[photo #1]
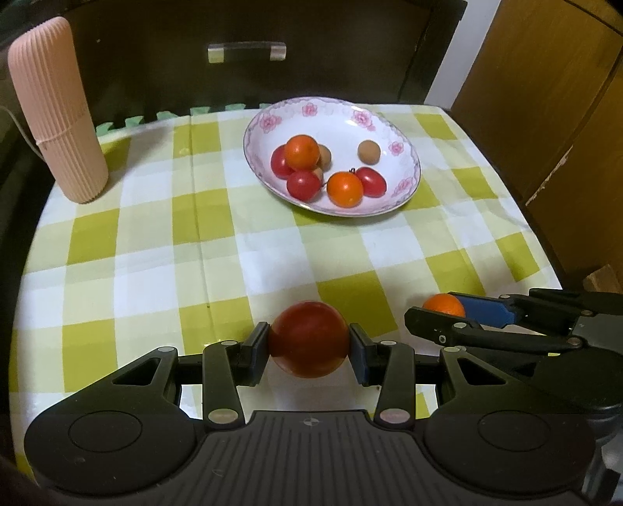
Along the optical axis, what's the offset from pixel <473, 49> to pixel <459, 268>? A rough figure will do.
-14 inches
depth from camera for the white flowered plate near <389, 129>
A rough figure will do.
12 inches
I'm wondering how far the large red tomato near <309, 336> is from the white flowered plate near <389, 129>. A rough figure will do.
11 inches
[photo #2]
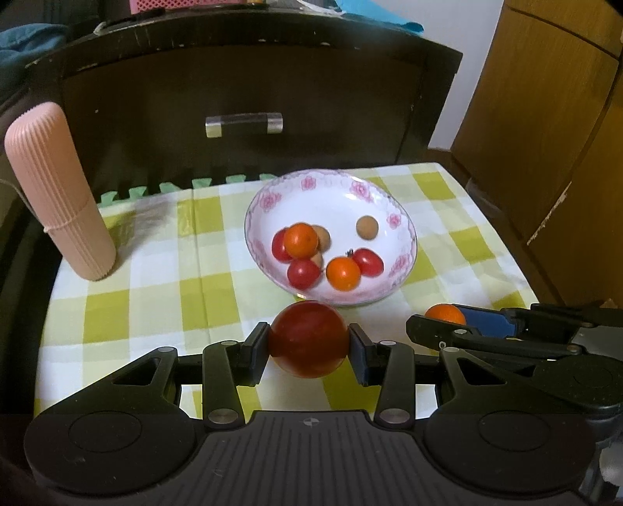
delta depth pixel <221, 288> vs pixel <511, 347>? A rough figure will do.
7 inches
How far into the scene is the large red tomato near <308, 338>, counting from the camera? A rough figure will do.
5 inches
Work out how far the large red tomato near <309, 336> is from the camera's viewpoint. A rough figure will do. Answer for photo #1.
5 inches
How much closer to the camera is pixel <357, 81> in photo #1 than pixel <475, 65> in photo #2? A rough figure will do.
12 inches
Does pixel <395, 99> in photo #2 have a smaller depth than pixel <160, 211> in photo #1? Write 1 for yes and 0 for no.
0
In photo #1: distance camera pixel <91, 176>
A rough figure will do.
8 inches
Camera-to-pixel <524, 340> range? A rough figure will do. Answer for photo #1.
4 inches
